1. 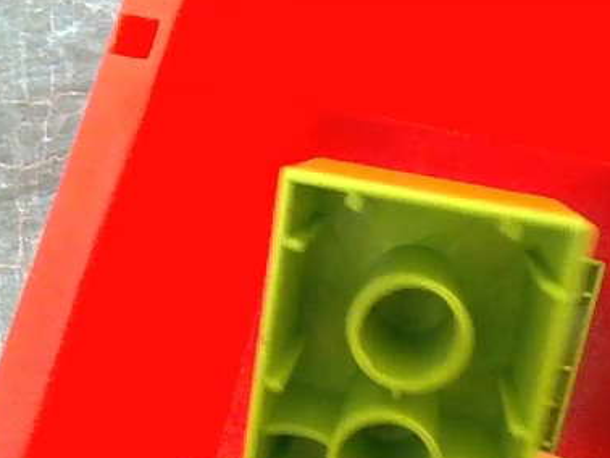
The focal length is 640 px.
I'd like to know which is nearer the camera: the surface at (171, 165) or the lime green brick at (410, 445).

lime green brick at (410, 445)

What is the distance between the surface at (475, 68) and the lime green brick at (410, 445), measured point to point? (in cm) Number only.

8

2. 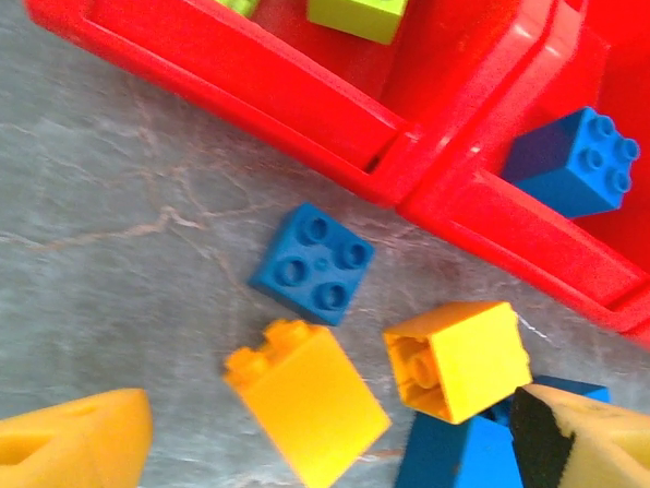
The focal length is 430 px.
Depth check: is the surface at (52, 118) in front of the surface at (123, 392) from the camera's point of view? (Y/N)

N

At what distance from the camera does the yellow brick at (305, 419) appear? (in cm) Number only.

12

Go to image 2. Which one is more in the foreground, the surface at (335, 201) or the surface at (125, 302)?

surface at (125, 302)

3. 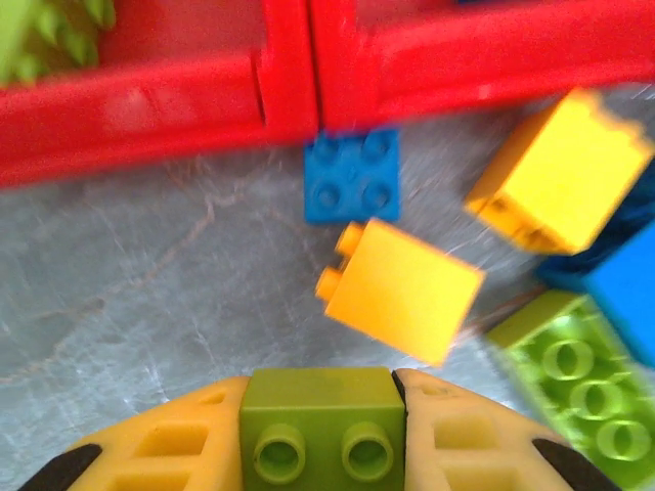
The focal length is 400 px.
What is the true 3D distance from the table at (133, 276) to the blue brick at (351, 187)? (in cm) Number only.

9

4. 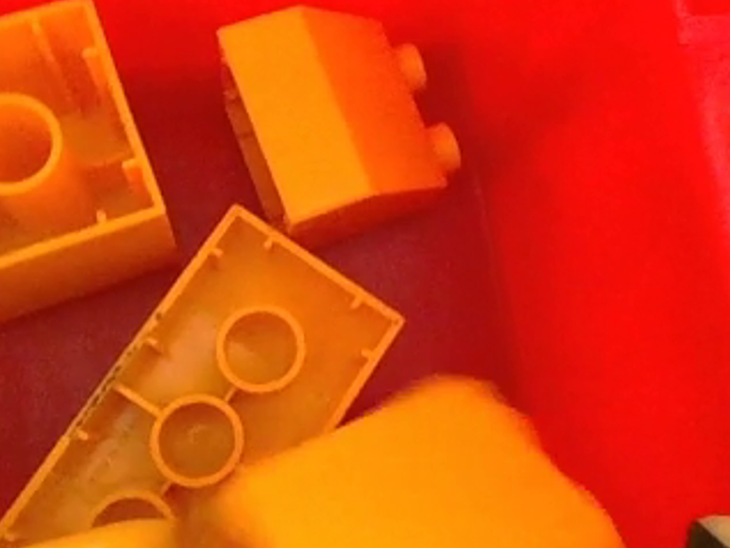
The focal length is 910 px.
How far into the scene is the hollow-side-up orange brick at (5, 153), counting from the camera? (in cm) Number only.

12

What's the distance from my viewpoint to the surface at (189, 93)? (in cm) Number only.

16

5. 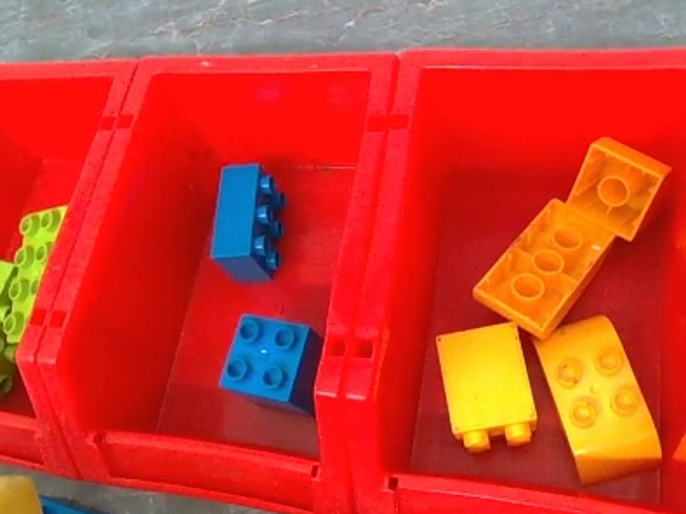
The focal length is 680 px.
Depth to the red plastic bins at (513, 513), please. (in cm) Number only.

22

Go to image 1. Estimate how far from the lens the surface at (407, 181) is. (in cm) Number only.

7

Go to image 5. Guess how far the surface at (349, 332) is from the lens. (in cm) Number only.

23

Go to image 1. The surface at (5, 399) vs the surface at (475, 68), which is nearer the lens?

surface at (5, 399)

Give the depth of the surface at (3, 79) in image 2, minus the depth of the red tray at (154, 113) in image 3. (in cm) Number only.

2

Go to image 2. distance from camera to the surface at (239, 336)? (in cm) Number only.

15

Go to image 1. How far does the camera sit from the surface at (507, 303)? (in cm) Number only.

7

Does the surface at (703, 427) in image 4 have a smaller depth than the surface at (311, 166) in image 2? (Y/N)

Y

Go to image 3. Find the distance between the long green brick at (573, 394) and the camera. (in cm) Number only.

13

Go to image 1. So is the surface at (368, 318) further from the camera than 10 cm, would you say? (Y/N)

N

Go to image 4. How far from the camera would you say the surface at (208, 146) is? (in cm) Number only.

16

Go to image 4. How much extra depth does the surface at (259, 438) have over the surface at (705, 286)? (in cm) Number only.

4

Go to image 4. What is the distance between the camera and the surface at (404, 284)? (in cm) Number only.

16

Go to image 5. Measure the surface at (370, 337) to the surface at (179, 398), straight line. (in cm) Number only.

13

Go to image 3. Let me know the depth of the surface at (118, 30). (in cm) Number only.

15

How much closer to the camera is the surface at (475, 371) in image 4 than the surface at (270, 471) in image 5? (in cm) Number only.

9

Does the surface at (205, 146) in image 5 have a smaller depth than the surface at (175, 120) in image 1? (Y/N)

N

